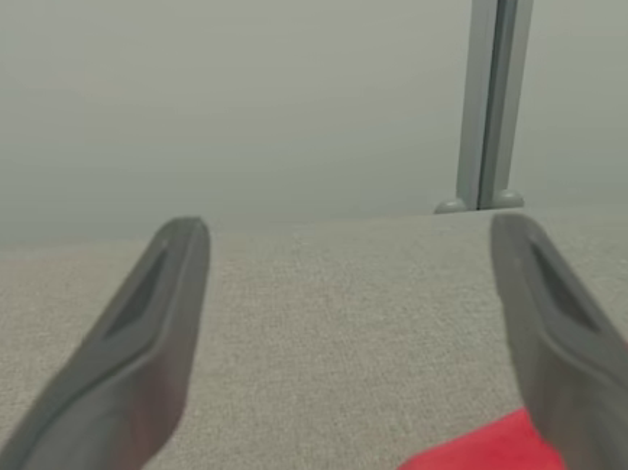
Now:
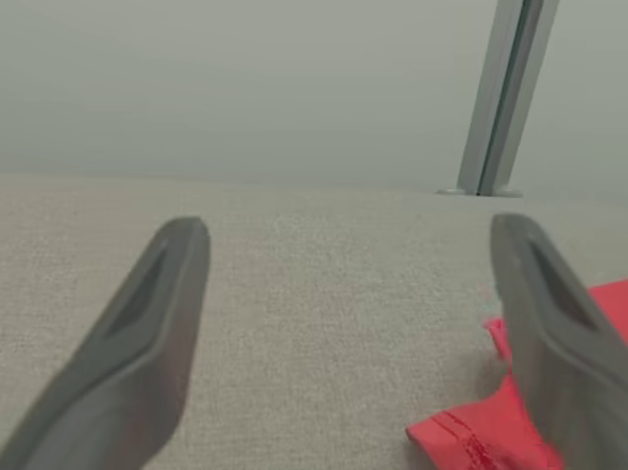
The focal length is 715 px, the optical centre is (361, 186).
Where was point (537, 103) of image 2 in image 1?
[525, 106]
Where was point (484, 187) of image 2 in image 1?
[482, 201]
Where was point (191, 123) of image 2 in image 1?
[180, 171]
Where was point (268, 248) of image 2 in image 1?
[264, 297]
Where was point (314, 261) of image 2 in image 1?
[312, 305]
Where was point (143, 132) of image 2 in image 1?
[134, 186]
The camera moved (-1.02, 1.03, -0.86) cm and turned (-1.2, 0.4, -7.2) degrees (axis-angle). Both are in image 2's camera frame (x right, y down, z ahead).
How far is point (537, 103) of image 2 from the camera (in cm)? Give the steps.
In image 1: (525, 106)
Lens distortion: small
With the camera's turn undone = (525, 106) rotated by (1.2, -0.4, 7.2) degrees = (530, 112)
Shift in y = 112 − 103 = 9 px, too small to triangulate
Estimated depth ≈ 81.9 cm
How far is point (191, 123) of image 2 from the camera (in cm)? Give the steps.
In image 1: (180, 171)
Lens distortion: small
With the camera's turn undone = (180, 171) rotated by (1.2, -0.4, 7.2) degrees = (179, 133)
Shift in x = 179 − 191 = -12 px
Pixels from centre = 179 − 361 = -182 px
Depth = (focal length × move right − pixels from centre × move ahead) ÷ shift = (715 × (-1.02) − (-182) × (-0.86)) ÷ (-12) = (-729.3 − 156.52) ÷ (-12) = -885.82 ÷ (-12) = 73.8 cm
